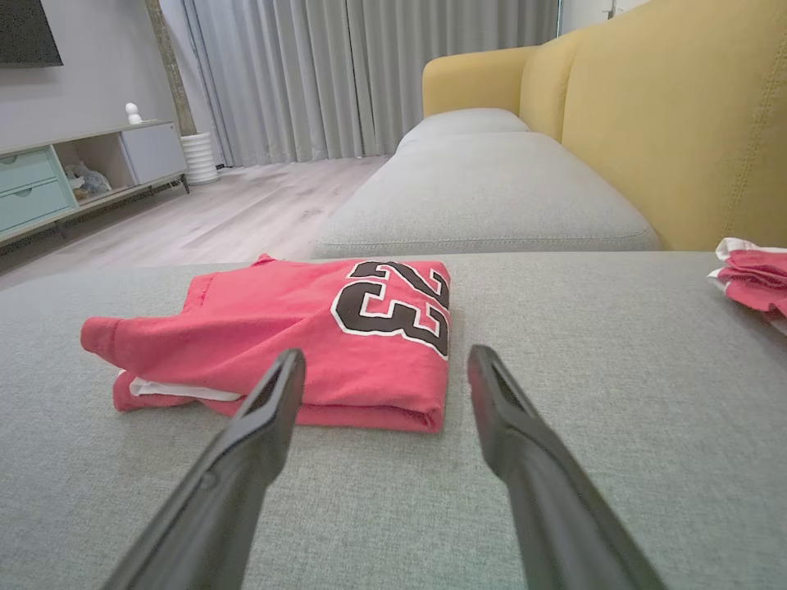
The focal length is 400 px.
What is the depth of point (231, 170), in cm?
364.0
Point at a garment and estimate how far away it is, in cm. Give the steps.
Position in the image: (349, 310)
Edge pixels: (81, 333), (447, 347)
Size in the image = sqrt((447 - 81)^2 + (347 - 333)^2) = 366 px
Real size: about 20.8 cm
Depth = focal length * real size / size in the image = 400 * 20.8 / 366 = 22.7 cm
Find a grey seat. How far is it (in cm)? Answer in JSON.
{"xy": [743, 464], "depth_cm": 18.2}
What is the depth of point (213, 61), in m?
3.41
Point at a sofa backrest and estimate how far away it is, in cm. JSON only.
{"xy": [725, 101], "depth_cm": 47.2}
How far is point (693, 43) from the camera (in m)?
0.54
